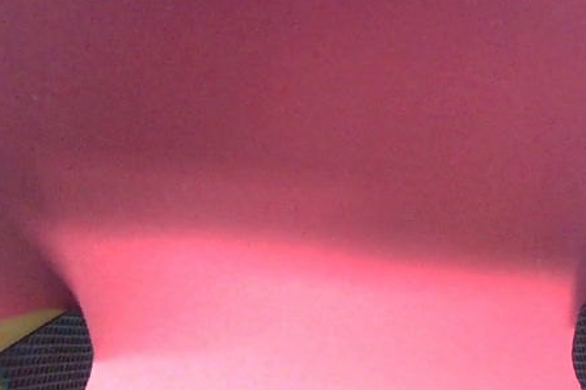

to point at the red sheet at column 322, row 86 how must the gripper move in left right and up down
0.2 centimeters to the left and 4.6 centimeters up
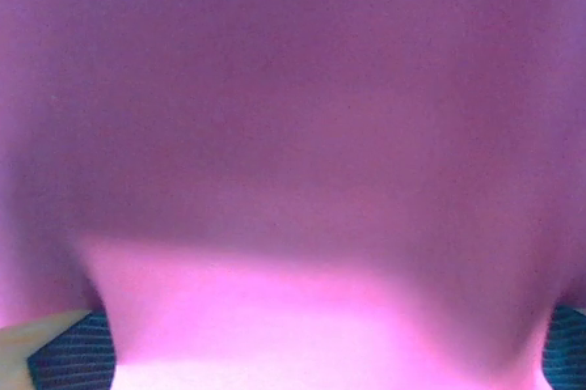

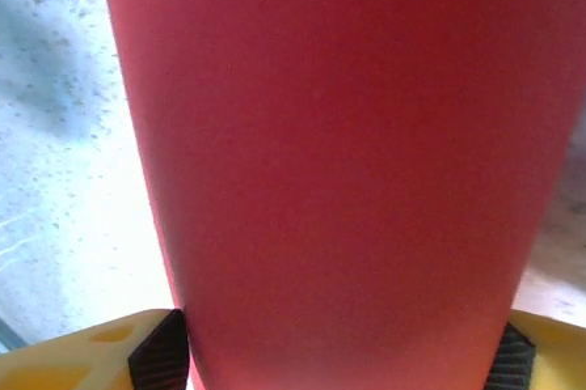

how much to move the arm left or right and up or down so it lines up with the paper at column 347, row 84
0.1 centimeters to the right and 5.3 centimeters up
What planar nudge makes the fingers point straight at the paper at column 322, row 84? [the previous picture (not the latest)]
0.2 centimeters to the left and 4.7 centimeters up
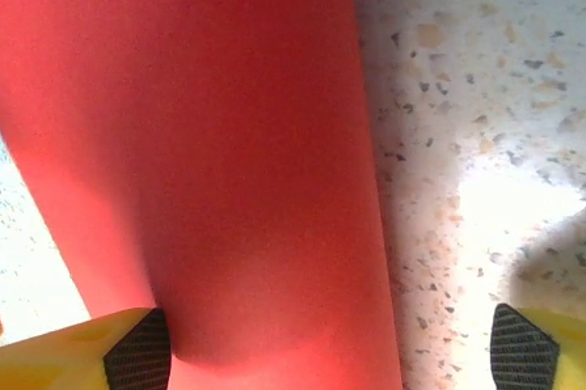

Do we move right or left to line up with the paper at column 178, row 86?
left
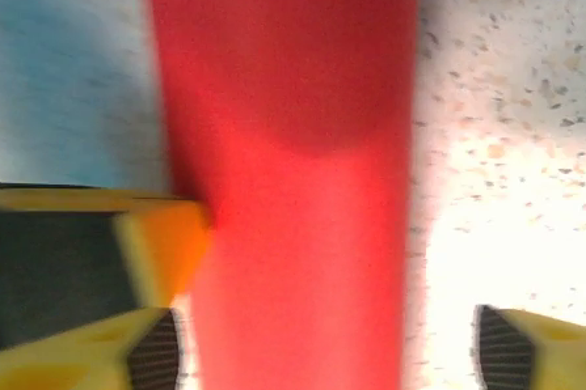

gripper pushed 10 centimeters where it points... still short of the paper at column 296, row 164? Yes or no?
no
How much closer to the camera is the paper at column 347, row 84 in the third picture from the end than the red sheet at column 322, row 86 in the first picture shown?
2.1 centimeters
